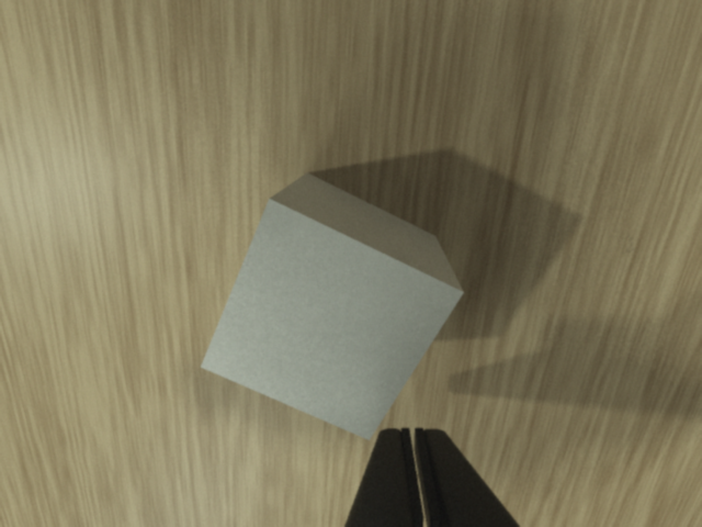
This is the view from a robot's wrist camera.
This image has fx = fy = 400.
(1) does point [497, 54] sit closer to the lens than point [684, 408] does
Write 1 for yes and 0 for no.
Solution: 1
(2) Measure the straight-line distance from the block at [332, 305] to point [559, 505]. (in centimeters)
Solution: around 10.0 cm
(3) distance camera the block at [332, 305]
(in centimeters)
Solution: around 6.1 cm
